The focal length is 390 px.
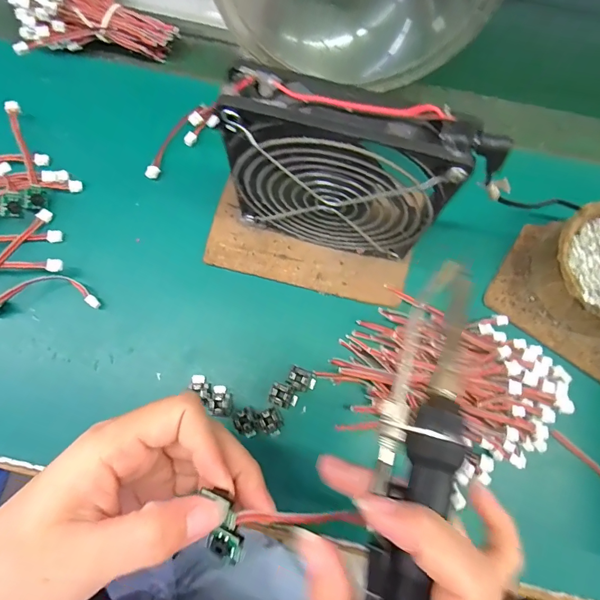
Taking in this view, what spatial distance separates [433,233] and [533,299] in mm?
84

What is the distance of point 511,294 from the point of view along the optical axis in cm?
28.2

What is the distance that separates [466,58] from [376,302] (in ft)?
0.730

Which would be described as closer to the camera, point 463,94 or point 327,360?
point 327,360

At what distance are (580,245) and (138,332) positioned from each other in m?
0.316

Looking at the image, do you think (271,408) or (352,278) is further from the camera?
(352,278)

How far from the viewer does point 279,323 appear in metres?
0.276

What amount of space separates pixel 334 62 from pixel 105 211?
0.208 meters

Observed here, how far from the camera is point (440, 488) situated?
14.0 cm

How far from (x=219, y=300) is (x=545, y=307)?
0.229 m

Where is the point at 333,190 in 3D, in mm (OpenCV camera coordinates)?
(18, -61, 219)

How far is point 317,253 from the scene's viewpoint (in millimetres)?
285

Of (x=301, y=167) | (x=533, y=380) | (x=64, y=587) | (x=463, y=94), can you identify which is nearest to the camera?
(x=64, y=587)

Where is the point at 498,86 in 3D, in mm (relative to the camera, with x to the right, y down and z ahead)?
(165, -178, 328)

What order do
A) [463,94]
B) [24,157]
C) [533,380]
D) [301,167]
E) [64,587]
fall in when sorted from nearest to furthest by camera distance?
1. [64,587]
2. [301,167]
3. [533,380]
4. [24,157]
5. [463,94]

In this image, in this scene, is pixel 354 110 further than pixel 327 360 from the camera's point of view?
No

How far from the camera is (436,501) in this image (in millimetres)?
139

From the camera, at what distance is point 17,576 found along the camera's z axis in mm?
147

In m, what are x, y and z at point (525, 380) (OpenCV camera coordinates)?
(0.141, 0.050, 0.247)

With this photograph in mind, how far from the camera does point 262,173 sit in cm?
21.5

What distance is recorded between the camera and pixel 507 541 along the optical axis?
169mm

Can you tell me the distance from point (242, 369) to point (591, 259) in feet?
0.848

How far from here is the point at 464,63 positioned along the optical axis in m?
0.326
